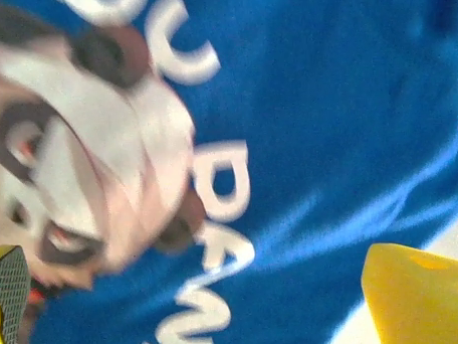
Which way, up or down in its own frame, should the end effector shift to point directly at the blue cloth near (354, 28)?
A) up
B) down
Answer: A)
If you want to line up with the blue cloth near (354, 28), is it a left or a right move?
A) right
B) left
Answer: A)
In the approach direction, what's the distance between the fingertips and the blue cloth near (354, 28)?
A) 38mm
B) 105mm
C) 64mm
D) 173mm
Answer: B)
